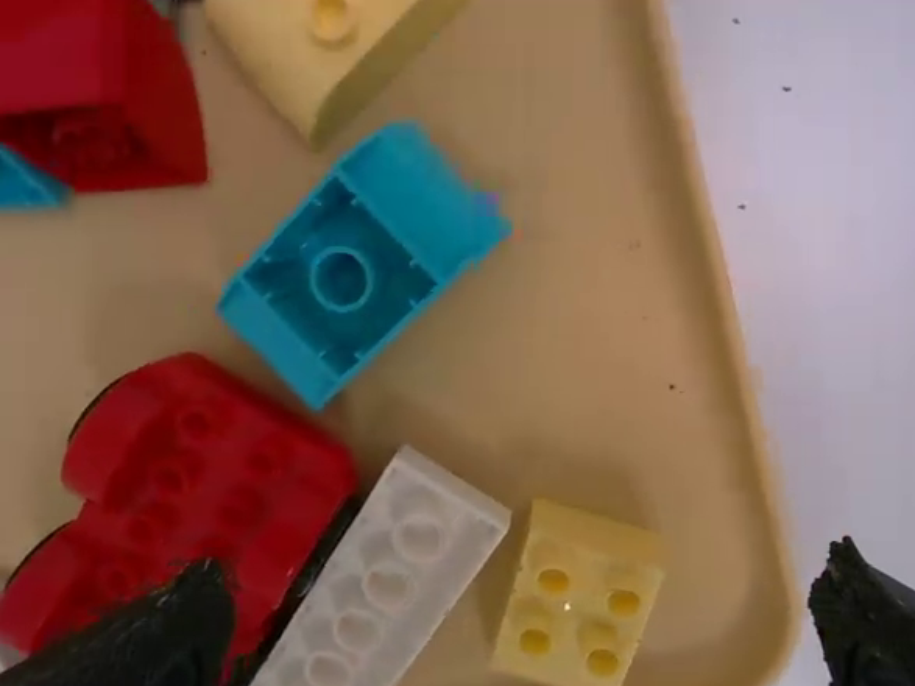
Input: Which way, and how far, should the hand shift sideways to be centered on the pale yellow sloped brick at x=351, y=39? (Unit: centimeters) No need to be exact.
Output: Left by 3 cm.
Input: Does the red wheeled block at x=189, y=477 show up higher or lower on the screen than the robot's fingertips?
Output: Higher.
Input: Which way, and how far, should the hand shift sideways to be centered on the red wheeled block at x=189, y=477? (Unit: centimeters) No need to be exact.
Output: Left by 7 cm.
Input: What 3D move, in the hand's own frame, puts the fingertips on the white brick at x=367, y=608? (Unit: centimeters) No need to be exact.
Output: Left by 4 cm, down by 5 cm and forward by 4 cm.
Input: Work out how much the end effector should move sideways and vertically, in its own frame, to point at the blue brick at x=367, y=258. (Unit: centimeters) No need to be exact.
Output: Left by 3 cm and up by 4 cm.
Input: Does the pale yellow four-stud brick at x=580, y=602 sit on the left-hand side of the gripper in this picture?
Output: No.
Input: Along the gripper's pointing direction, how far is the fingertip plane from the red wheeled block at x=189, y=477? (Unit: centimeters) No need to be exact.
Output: About 4 cm.
